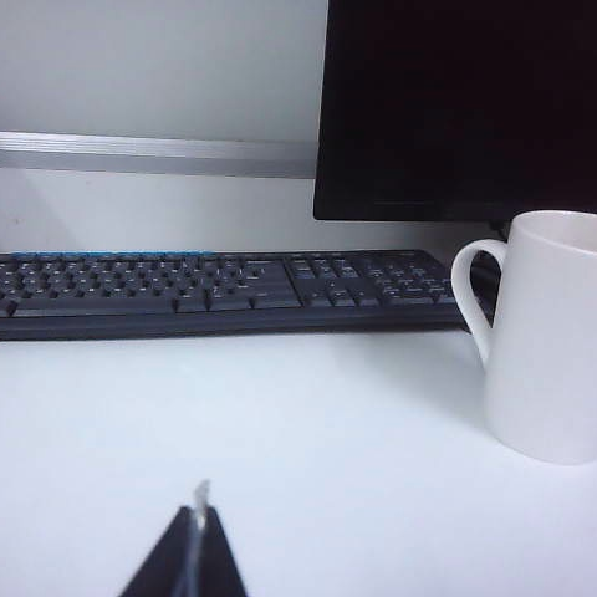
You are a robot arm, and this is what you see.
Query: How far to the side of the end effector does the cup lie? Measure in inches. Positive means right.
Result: +6.4
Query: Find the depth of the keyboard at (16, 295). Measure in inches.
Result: 16.3
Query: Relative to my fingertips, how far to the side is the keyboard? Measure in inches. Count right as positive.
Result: -6.6
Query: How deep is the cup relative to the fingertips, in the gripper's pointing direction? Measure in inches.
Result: 6.9
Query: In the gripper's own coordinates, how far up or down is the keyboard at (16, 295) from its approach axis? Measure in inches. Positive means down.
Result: +4.6
